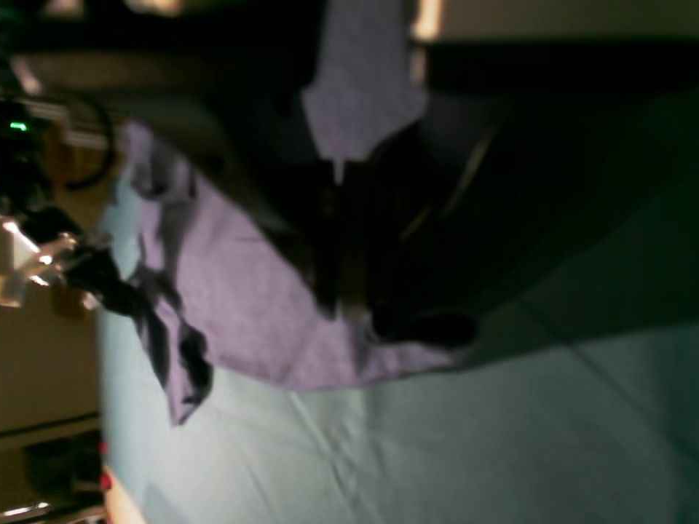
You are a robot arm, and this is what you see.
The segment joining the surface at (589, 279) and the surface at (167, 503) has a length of 60.2 cm.
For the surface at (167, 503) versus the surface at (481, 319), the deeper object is the surface at (167, 503).
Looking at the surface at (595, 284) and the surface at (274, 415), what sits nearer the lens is the surface at (595, 284).
